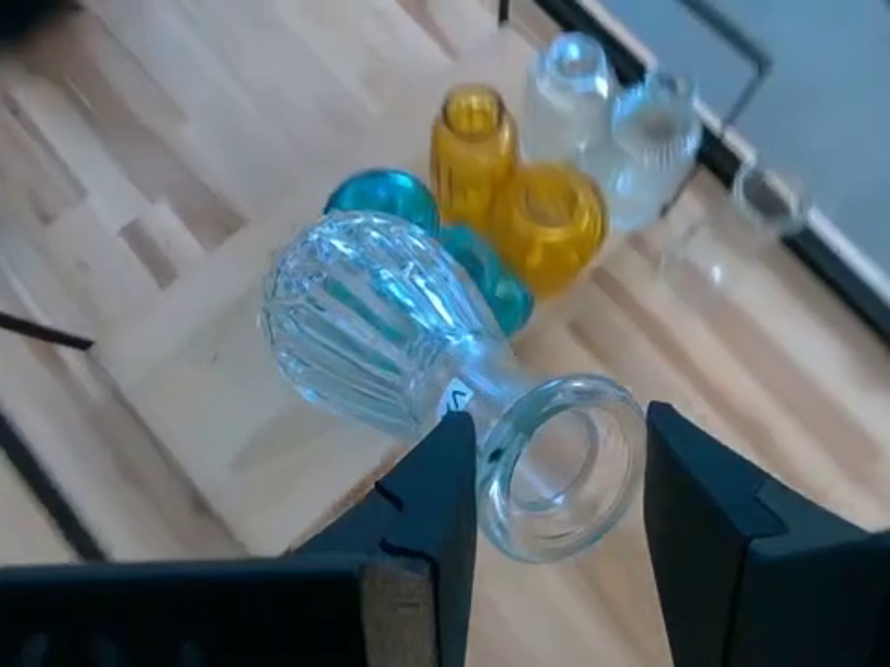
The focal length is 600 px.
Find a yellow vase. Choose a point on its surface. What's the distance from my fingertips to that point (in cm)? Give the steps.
Where the fingertips would meet: pixel (555, 436), depth ≈ 10.9 cm
Yellow vase: pixel (547, 221), depth ≈ 34.0 cm
Forward = object depth - fingertip depth = 34.0 - 10.9 = 23.1 cm
Right of the fingertips ≈ 1.8 cm
Down from the fingertips ≈ -8.2 cm
Distance = √(forward² + right² + down²) = √(23.1² + 1.8² + (-8.2)²) = 24.6 cm
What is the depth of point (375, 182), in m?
0.348
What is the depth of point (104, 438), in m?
0.444
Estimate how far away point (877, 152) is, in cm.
147.1
